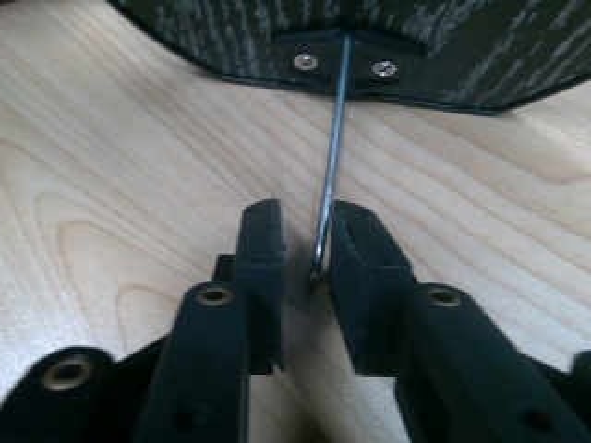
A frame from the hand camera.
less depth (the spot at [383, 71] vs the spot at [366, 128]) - The spot at [383, 71]
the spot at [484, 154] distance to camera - 13.6cm
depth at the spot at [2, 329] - 10.0cm
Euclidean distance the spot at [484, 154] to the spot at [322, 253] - 7.1cm
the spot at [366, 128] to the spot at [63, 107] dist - 10.8cm
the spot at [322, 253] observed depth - 10.4cm
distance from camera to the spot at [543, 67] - 10.1cm
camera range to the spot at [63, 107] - 13.9cm
